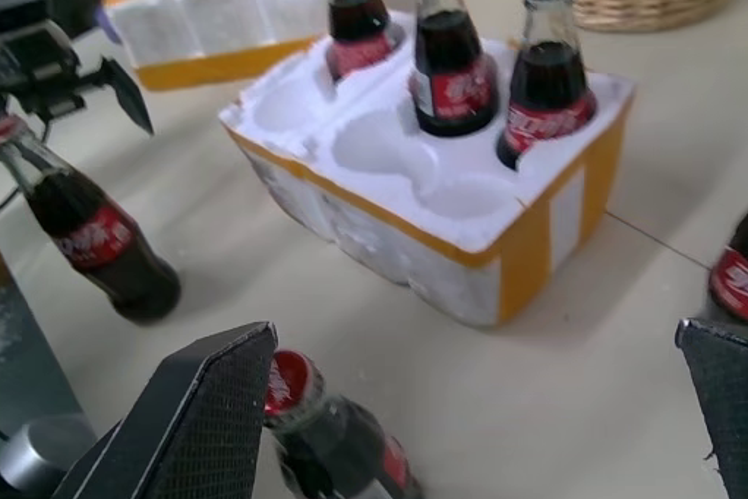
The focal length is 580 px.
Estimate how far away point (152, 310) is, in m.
0.46
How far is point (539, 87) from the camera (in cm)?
33.9
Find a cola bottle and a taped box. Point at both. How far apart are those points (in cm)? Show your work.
Cola bottle: pixel (453, 81), depth ≈ 38.7 cm
Taped box: pixel (460, 227), depth ≈ 32.8 cm
Difference in the image plane ≈ 10.7 cm
Depth difference = 38.7 − 32.8 = 5.9 cm
Distance = √(difference in the image plane² + depth difference²) = √(10.7² + 5.9²) = 12.2 cm
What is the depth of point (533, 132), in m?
0.35
